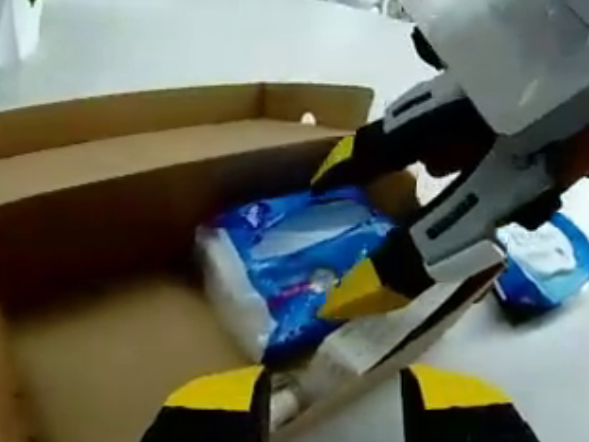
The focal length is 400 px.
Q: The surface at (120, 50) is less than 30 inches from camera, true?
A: yes
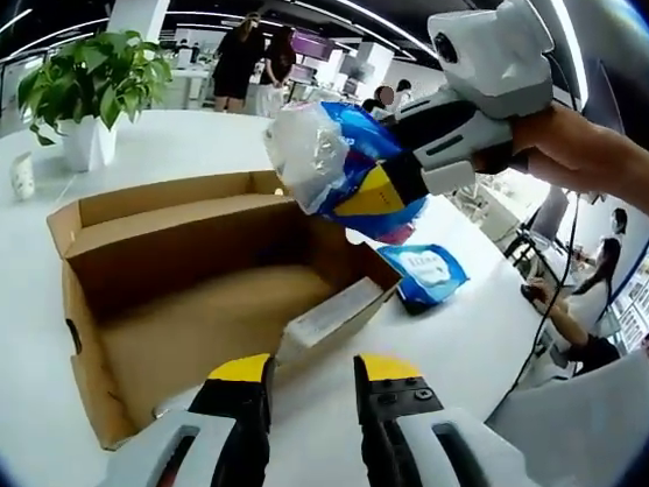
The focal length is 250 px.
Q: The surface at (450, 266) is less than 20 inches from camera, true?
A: yes
